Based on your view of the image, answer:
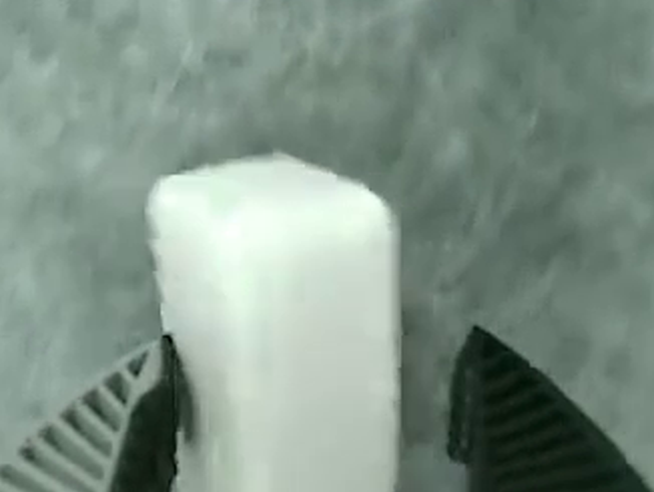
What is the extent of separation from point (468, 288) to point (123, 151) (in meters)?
0.054

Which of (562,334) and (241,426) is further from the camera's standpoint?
(562,334)

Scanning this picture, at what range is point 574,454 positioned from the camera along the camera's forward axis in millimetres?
101

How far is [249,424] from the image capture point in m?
0.106

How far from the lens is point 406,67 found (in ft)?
0.414

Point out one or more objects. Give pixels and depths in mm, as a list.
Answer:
- white block (277, 376): 105 mm

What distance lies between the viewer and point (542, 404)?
0.110 m

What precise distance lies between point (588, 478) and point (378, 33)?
2.49 inches

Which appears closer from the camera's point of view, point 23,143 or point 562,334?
point 23,143

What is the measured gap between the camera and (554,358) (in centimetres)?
14.1

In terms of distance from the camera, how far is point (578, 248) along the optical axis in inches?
5.44

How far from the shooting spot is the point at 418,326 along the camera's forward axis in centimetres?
13.4

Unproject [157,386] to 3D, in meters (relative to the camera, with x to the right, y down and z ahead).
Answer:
(-0.021, 0.017, 0.111)

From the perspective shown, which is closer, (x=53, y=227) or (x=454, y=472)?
(x=53, y=227)

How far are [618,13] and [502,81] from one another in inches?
0.78

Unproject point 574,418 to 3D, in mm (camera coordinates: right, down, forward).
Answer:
(28, 20, 107)

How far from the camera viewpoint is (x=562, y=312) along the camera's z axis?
14.0cm

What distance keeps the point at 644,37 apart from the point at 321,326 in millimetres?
68
